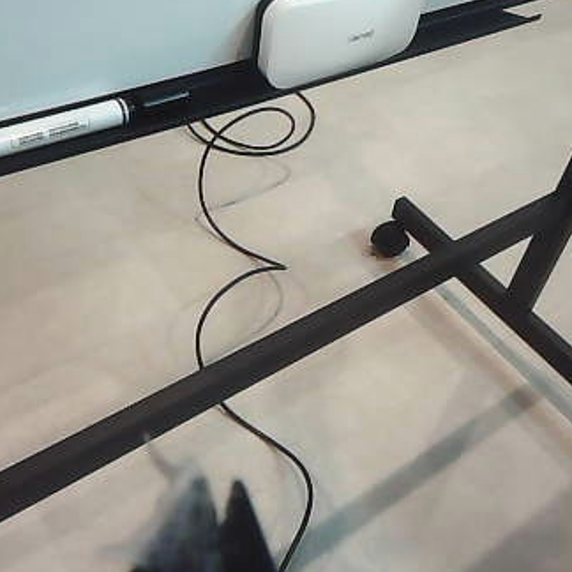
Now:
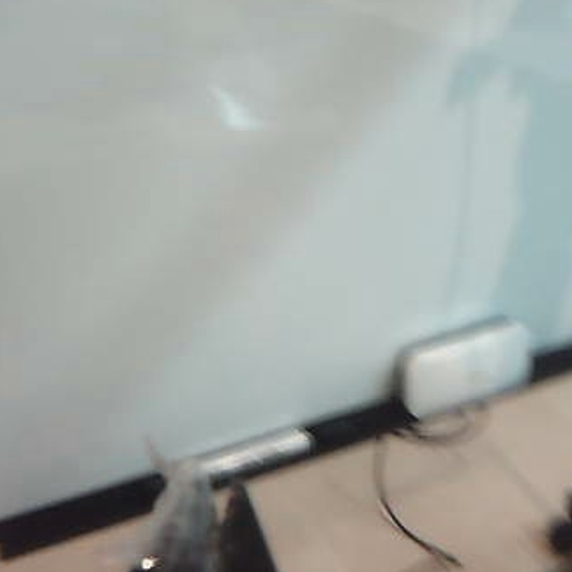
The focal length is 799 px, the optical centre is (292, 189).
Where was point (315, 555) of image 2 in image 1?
[130, 266]
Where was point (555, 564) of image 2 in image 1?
[380, 265]
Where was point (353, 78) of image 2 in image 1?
out of view
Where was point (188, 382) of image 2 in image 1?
out of view
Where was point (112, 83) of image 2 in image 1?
out of view
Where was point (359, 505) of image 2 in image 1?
[178, 216]
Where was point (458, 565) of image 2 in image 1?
[282, 270]
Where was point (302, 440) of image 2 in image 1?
[114, 112]
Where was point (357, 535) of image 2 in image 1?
[176, 245]
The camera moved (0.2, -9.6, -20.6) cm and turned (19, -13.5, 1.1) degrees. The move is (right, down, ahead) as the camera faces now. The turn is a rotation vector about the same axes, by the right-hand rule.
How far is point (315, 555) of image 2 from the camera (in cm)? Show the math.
In image 1: (130, 266)
Lens distortion: small
With the camera's turn undone = (130, 266) rotated by (-19, 13.5, -1.1) degrees = (320, 551)
Parallax in x = 320 − 315 = 5 px, too small to triangulate
Depth ≈ 138.0 cm
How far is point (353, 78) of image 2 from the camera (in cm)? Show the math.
In image 1: out of view, so can't triangulate
Depth ≈ 57.2 cm
